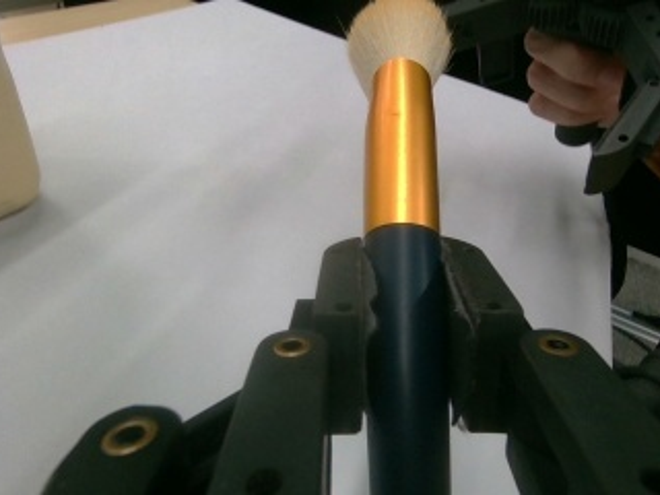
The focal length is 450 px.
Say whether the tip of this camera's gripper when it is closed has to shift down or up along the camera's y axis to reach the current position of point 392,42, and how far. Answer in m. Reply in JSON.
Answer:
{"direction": "up", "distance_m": 0.053}

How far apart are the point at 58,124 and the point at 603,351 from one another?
0.370 meters

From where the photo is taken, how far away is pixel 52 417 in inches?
6.73

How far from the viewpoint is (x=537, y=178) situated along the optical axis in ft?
1.233

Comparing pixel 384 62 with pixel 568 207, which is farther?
pixel 568 207

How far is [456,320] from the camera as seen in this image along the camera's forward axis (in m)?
0.078

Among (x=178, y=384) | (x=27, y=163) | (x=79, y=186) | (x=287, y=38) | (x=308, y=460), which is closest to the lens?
(x=308, y=460)

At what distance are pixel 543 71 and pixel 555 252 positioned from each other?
13.0cm

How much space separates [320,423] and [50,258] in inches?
8.64

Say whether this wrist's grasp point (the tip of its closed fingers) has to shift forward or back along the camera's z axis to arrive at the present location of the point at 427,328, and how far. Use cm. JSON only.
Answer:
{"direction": "back", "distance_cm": 3.0}

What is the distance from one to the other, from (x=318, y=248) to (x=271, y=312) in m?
0.056

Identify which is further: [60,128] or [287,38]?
[287,38]

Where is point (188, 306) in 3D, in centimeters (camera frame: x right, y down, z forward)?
(-6.7, 2.8, 21.9)

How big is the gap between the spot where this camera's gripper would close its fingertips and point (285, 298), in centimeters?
12.8

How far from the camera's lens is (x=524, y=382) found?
0.210 ft

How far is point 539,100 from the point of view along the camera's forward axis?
24.4 cm

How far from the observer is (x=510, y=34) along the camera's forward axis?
202 mm

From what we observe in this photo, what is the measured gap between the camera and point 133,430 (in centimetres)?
6.1

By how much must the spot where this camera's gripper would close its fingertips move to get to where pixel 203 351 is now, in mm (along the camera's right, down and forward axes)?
(-72, 39, 89)

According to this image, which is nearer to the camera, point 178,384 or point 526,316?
point 178,384

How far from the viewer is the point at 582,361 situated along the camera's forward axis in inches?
2.47

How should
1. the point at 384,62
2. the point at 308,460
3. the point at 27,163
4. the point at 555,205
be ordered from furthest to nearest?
the point at 555,205, the point at 27,163, the point at 384,62, the point at 308,460

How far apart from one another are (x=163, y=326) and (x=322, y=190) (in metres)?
0.144

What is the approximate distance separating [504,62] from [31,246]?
250mm

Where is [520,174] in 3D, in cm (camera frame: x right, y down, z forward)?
(16.5, -6.3, 37.7)

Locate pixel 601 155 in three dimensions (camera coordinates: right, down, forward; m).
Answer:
(0.090, -0.031, 0.143)

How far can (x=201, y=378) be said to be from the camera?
192 millimetres
